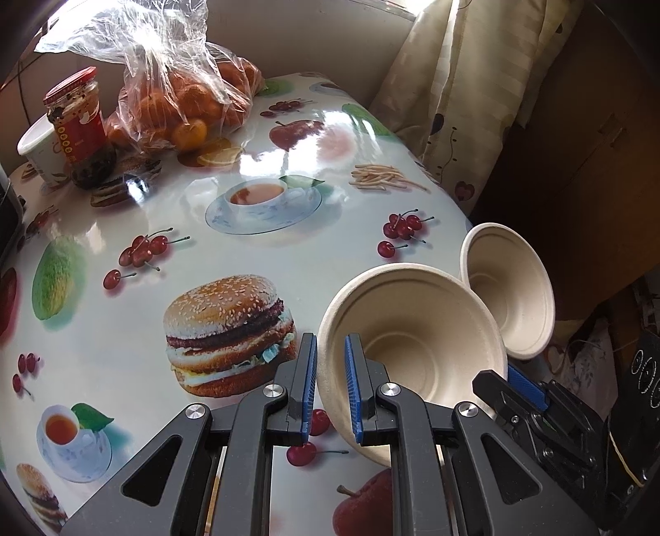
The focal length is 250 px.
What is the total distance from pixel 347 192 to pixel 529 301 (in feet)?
0.74

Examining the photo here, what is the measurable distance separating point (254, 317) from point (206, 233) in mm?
84

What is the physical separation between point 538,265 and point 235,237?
0.30 metres

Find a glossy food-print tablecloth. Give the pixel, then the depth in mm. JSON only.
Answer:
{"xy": [247, 247], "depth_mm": 197}

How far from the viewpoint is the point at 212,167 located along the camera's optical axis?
228mm

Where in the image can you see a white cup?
[39,152]

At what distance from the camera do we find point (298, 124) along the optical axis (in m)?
0.29

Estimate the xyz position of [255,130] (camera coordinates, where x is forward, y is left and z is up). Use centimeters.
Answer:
(27.3, 9.2, 18.6)

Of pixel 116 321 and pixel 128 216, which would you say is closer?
pixel 116 321

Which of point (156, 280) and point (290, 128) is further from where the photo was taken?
point (290, 128)

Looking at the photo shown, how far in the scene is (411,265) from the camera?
0.536 feet

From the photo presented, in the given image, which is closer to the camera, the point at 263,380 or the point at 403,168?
the point at 263,380

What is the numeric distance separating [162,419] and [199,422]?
0.355 feet

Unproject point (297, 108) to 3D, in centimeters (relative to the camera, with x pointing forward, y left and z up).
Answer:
(31.1, 4.6, 24.7)

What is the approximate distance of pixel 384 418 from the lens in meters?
0.07

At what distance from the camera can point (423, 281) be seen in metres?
0.17

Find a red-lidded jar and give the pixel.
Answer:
(81, 128)

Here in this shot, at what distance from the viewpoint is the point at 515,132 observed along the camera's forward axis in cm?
55.6

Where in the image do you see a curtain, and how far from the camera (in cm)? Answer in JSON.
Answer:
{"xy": [458, 83], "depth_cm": 28.8}

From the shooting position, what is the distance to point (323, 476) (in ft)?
0.44

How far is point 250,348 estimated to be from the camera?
164 mm
